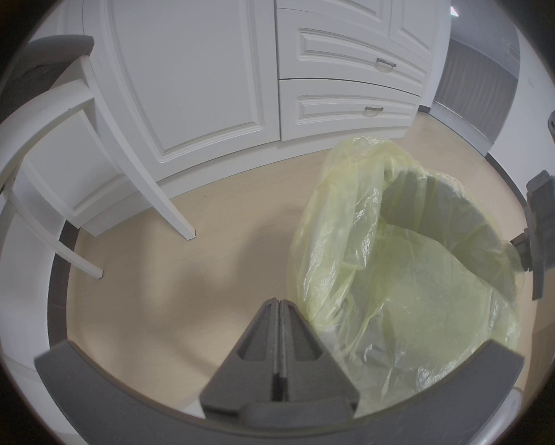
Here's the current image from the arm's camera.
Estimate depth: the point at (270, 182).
Approximately 46.7 cm.

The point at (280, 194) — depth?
Approximately 43.7 cm.

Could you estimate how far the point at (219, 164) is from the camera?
Approximately 44.0 cm.

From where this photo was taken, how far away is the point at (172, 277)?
Approximately 30.8 cm.

